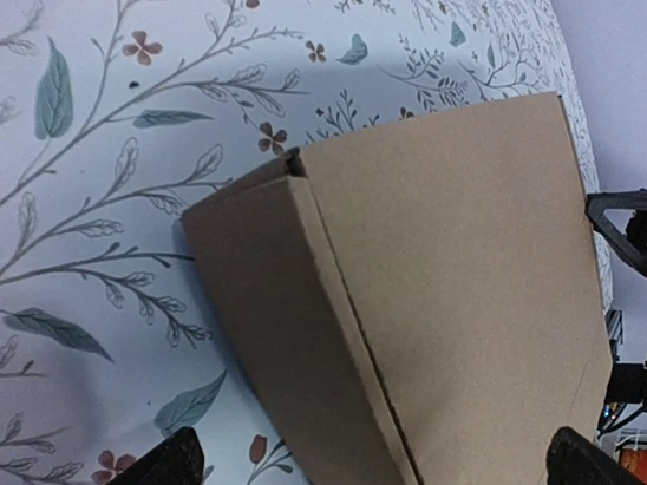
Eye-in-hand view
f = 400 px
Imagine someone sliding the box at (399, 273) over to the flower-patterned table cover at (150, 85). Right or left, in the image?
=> left
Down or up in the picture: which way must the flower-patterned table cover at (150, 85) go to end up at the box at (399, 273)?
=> down
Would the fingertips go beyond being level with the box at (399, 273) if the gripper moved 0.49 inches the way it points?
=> no
